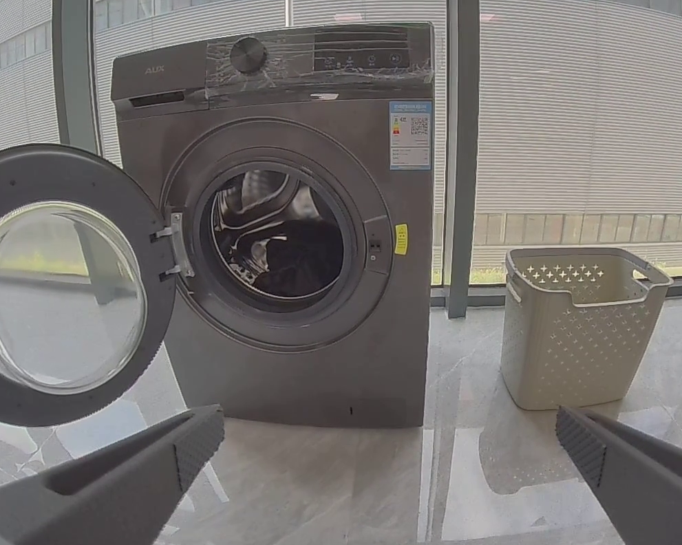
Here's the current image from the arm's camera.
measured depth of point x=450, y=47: 92.6 centimetres
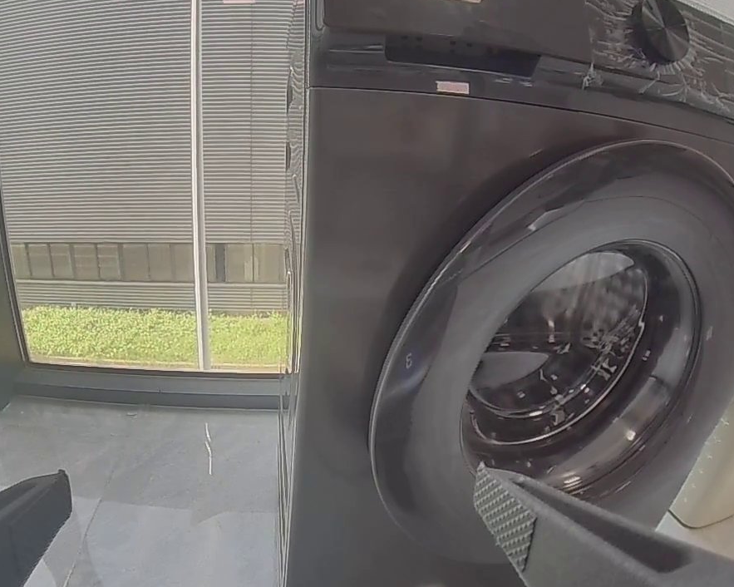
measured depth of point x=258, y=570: 63.8 centimetres
